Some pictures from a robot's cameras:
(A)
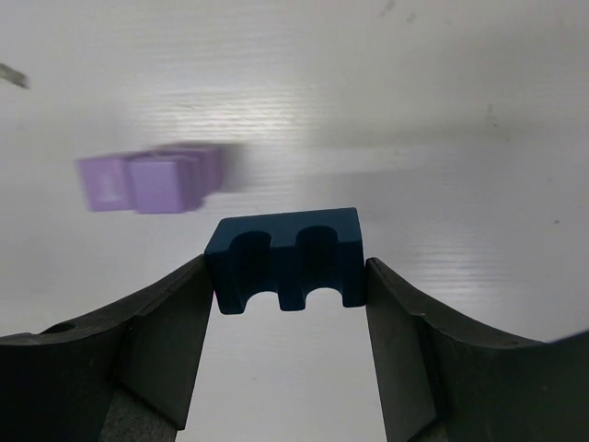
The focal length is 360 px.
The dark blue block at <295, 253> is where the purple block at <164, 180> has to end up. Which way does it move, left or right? Right.
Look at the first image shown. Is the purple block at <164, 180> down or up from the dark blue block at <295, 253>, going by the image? Up.
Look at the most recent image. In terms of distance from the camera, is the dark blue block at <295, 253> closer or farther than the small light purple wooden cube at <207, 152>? Closer.
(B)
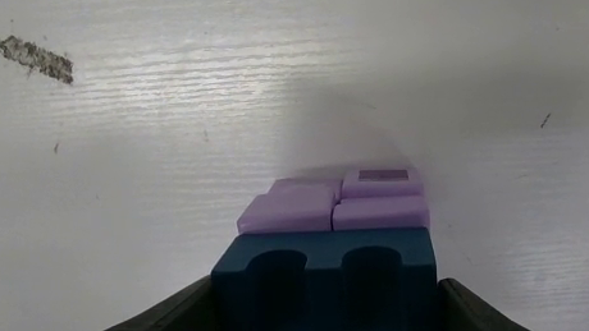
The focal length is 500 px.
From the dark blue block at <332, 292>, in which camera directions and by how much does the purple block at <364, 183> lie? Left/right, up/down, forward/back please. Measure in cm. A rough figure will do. Right 1 cm, up 3 cm, forward 5 cm.
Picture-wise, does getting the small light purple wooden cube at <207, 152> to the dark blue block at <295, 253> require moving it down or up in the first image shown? Down.
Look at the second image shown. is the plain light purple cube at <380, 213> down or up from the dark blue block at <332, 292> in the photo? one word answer Up.
